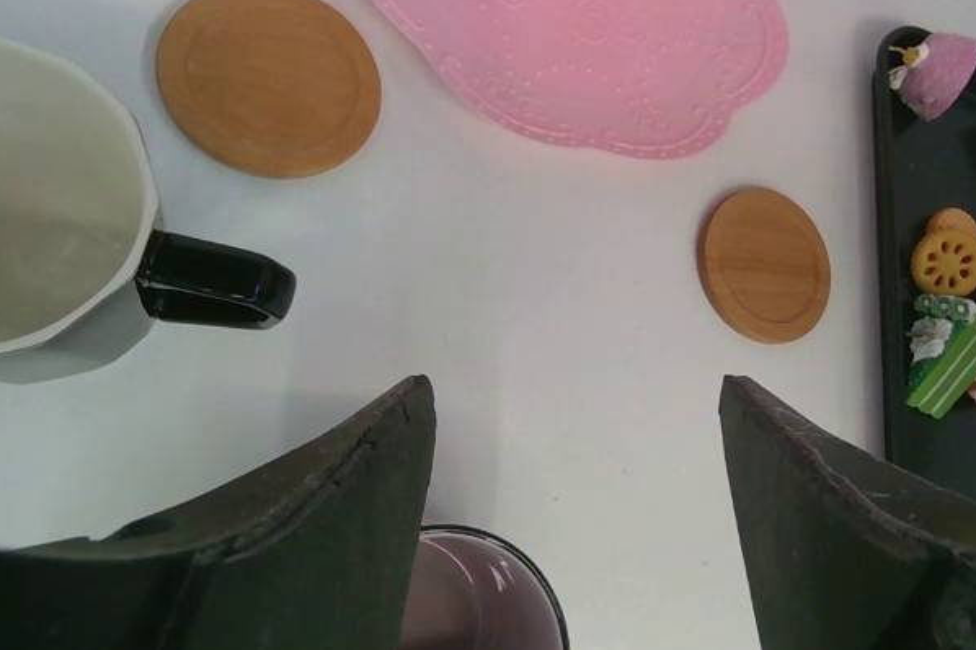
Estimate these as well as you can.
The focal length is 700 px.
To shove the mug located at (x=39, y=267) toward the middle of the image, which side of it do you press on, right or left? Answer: left
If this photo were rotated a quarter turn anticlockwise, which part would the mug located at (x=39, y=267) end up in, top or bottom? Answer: bottom
